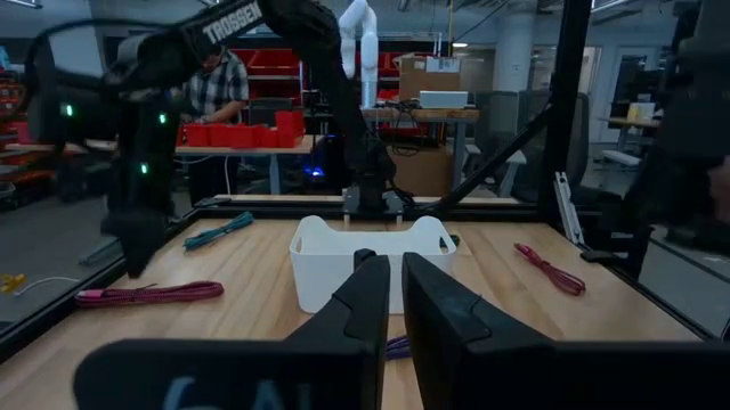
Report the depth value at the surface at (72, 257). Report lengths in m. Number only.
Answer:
2.46
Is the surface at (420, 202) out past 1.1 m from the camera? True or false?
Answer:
False
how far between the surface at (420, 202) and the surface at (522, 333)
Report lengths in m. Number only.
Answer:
0.79
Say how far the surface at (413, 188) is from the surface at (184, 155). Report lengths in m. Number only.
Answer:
1.41
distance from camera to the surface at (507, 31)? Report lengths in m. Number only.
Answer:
4.51
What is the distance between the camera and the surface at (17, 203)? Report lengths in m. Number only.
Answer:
3.47
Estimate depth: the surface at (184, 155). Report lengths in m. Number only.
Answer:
2.20
